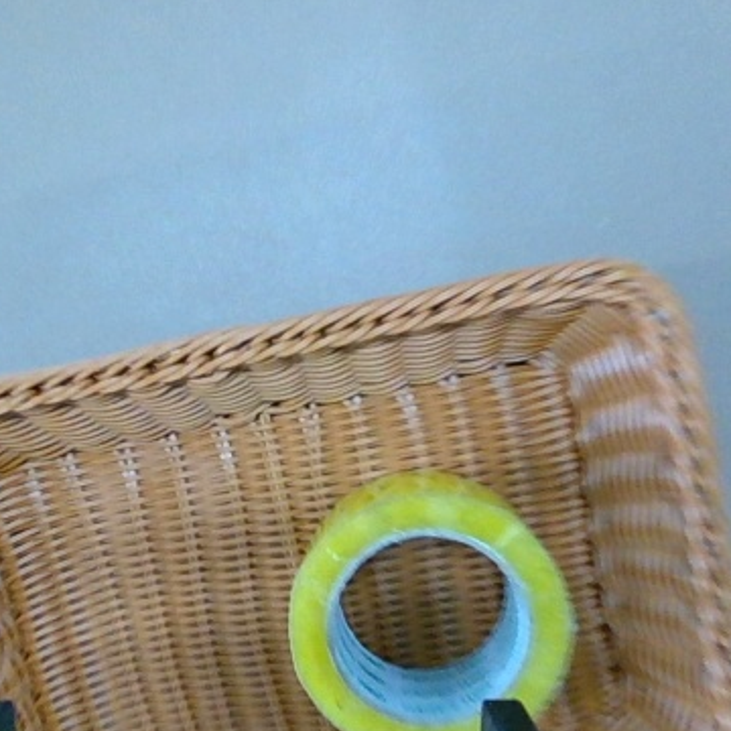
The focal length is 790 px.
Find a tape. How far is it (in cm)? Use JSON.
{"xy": [413, 715], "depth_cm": 29.6}
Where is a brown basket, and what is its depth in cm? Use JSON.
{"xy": [76, 543], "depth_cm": 36.8}
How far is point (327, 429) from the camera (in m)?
0.355
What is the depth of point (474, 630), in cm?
36.0
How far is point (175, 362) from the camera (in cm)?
30.5
